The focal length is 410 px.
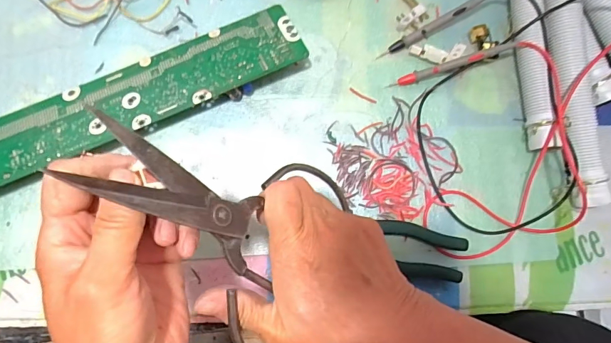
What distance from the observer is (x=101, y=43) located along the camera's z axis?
1.486ft

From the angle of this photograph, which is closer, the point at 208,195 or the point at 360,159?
the point at 208,195

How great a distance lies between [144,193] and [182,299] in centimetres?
7.0

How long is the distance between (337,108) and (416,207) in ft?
0.454

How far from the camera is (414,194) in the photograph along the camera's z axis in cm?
44.4

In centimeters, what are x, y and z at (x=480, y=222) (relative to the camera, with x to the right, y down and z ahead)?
(18.8, 5.5, 44.4)

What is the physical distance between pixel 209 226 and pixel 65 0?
399 mm

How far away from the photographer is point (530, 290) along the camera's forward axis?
1.450 ft

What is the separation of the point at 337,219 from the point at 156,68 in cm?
29.7

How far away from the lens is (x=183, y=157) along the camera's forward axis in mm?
435

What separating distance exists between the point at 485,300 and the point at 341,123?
24.5 centimetres

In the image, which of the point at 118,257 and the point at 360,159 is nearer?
the point at 118,257

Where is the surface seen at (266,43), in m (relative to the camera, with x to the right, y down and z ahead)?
(-0.042, -0.137, 0.437)

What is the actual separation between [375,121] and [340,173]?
7.2 cm

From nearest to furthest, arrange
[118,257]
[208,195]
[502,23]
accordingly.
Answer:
[118,257] < [208,195] < [502,23]

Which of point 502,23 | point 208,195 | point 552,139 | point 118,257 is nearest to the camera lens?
point 118,257

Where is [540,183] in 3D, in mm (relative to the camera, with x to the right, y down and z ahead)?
(252, 14, 447)

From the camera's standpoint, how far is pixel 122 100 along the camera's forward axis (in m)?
0.426

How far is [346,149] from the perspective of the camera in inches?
17.57

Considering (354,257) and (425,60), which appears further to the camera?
(425,60)

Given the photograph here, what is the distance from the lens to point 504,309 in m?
0.441

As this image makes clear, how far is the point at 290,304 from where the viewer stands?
0.758 ft

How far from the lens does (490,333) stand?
241mm
